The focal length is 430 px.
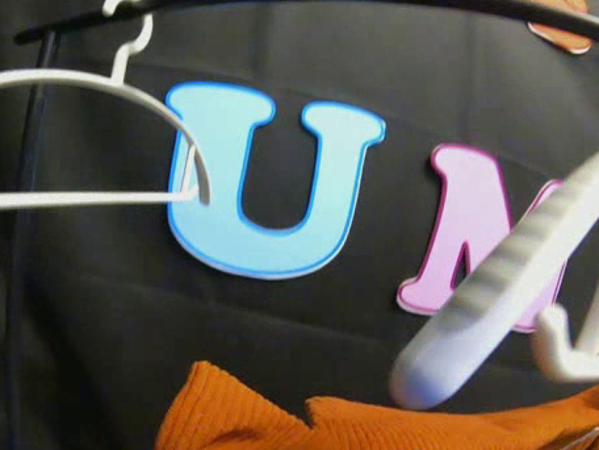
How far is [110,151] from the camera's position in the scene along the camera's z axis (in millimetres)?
577

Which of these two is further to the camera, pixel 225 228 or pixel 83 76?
pixel 225 228

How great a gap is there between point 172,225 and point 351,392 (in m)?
0.391

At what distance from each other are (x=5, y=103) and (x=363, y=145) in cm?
59.2

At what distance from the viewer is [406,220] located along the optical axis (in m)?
0.629

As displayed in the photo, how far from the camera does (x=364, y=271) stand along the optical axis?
620mm

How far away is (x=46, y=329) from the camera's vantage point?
0.563 m

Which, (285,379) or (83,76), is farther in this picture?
(285,379)

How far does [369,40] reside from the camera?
620 mm

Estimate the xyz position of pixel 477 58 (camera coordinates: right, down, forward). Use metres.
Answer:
(0.333, -0.324, 0.635)

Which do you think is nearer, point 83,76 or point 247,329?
point 83,76

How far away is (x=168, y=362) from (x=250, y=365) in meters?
0.124

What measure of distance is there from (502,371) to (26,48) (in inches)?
38.45

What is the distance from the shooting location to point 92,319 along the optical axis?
1.867 feet

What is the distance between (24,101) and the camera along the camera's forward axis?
1.881 ft

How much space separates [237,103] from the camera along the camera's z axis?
587 mm

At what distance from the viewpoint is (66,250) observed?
562mm

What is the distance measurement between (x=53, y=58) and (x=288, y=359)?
532 mm

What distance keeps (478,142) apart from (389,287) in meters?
0.302

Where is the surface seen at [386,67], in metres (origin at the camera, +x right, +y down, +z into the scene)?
(0.155, -0.279, 0.623)

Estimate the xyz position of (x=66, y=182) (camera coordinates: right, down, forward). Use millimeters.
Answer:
(-352, -84, 575)
